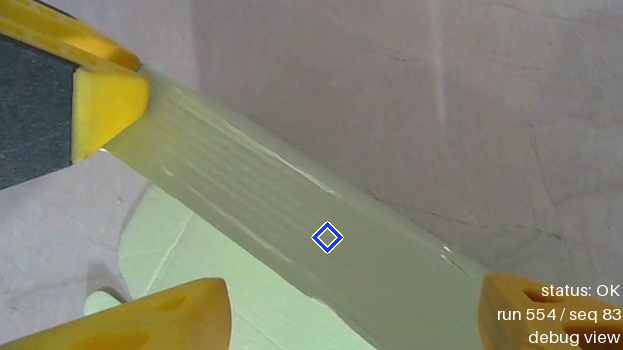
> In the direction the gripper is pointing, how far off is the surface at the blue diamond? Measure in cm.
Around 6.1 centimetres
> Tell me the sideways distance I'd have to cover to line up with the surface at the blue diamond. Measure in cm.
0.8 centimetres left
